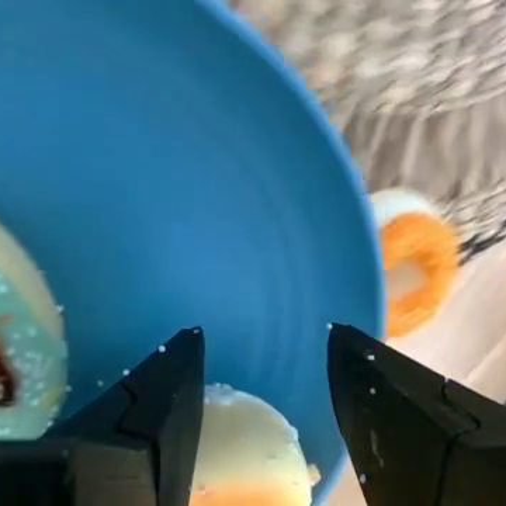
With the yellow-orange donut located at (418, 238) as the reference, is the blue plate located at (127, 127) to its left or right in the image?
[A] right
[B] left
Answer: B
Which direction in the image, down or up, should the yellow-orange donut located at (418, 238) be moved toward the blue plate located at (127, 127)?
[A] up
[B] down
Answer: A
